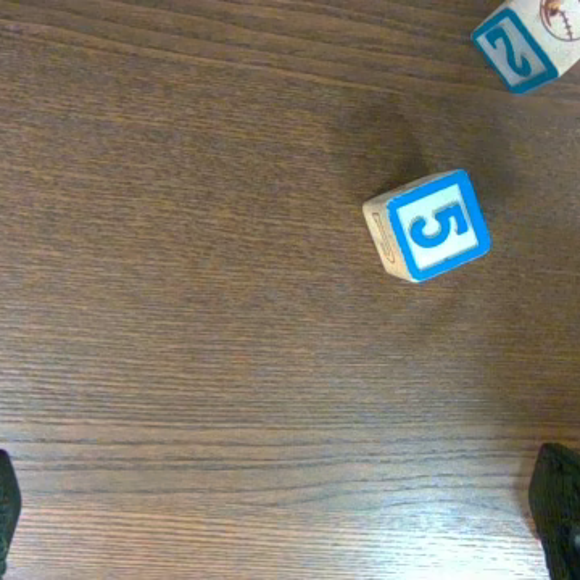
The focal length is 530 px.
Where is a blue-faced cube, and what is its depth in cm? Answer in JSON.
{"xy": [426, 223], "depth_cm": 17.5}
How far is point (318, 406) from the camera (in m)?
0.213
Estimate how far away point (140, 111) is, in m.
0.191
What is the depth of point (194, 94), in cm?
19.2
